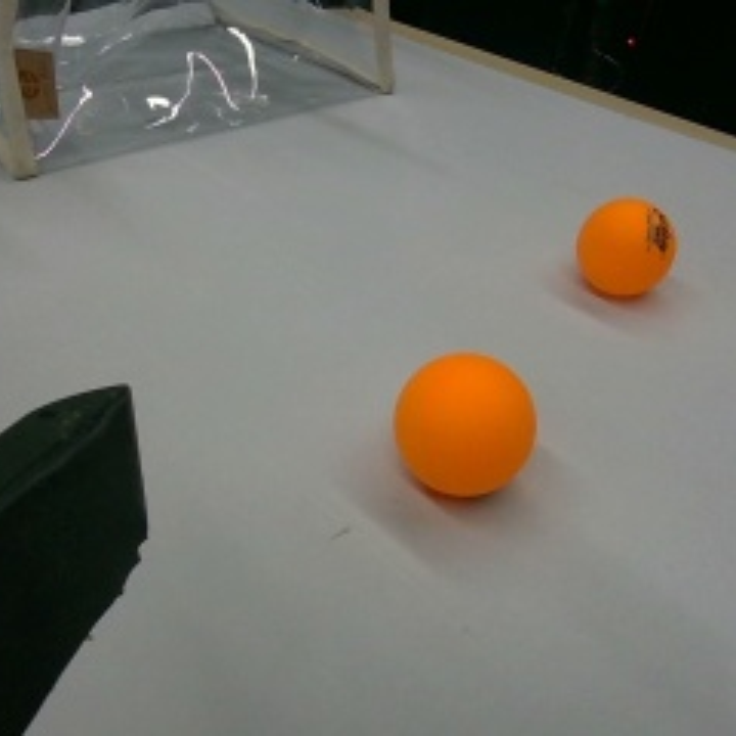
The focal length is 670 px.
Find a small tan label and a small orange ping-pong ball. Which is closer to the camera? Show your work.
Small tan label: at (35, 62), depth ≈ 31.6 cm
Small orange ping-pong ball: at (464, 409), depth ≈ 17.4 cm
Compare the depths: 17.4 < 31.6
Closer to the camera: small orange ping-pong ball
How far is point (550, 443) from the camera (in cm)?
21.5
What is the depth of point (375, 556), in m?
0.178
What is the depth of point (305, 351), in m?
0.241
